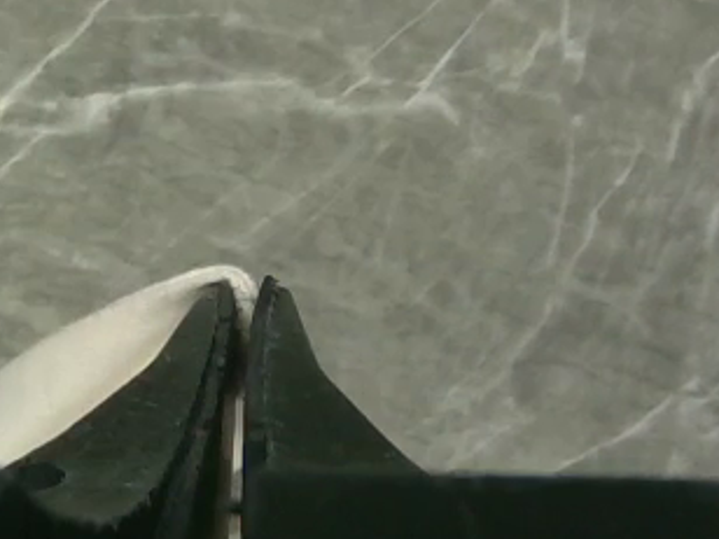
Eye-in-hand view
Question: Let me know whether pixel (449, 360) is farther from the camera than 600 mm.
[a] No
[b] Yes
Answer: [a]

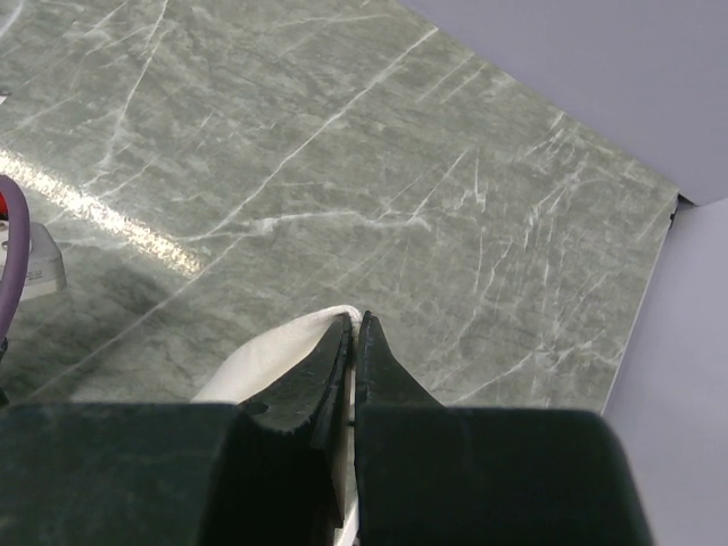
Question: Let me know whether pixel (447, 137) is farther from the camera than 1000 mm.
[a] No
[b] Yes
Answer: [a]

